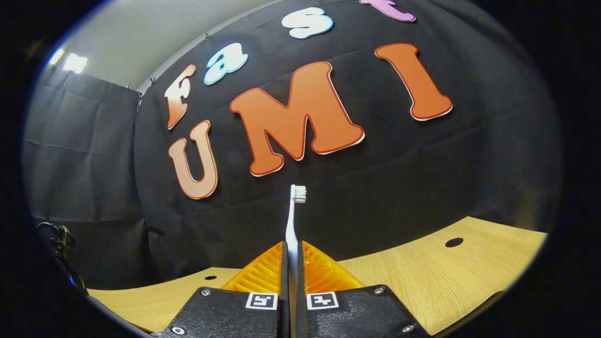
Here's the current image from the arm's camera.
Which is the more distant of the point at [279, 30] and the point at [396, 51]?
the point at [279, 30]
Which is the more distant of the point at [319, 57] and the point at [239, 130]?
the point at [239, 130]
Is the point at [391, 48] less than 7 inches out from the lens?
no
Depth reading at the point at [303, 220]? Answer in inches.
21.4 inches
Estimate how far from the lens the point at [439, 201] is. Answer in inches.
16.7 inches
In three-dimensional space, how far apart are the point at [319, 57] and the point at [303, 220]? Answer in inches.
22.5 inches
